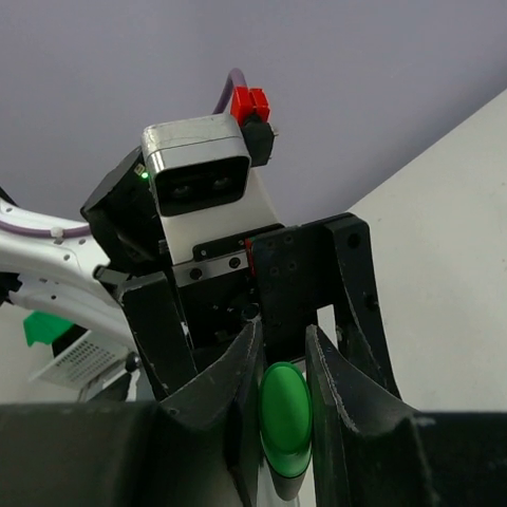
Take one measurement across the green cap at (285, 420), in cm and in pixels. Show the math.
Real size ≈ 3.1 cm
Opposite edges: (285, 362), (285, 476)
Size in pixels = 476 - 362 = 114 px
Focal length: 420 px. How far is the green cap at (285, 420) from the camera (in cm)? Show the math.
Depth = focal length × real size / size in pixels = 420 × 3.1 / 114 = 11.4 cm
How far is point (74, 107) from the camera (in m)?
0.610
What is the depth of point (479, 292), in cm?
46.4
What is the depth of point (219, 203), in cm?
20.1
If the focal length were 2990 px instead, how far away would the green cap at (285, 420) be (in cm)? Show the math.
Depth = focal length × real size / size in pixels = 2990 × 3.1 / 114 = 81.3 cm
